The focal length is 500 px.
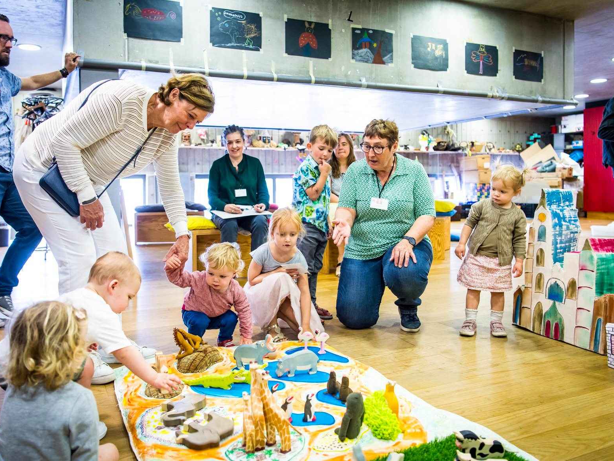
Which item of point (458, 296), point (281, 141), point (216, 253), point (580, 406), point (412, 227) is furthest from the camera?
point (281, 141)

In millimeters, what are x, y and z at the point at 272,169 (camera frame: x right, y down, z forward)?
(-712, -1245, 10073)

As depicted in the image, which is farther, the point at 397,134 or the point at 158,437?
the point at 397,134

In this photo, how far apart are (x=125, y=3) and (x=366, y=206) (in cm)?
213

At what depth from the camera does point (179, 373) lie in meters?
1.96

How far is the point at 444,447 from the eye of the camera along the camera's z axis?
1360 mm

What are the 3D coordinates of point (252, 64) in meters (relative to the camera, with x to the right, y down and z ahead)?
(-0.41, -1.25, 3.74)

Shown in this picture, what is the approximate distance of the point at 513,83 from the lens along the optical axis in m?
4.84

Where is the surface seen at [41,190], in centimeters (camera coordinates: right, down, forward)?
(-101, -15, 188)

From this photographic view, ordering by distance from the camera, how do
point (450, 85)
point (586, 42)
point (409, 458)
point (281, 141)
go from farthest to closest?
point (281, 141) → point (586, 42) → point (450, 85) → point (409, 458)

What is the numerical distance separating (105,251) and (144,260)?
334 centimetres

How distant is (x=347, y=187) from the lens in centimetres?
283

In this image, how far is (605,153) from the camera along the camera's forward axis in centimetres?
401

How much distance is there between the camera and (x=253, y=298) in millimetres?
2551

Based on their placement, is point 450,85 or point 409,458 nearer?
point 409,458

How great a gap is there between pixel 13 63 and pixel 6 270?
5011 mm

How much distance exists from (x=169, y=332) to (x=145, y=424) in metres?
1.12

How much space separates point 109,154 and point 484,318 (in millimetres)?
2239

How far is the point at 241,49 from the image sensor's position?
12.1ft

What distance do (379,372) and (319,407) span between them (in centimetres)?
45

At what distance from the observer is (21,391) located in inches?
41.2

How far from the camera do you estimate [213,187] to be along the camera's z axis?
13.5 feet

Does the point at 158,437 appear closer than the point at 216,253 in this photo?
Yes
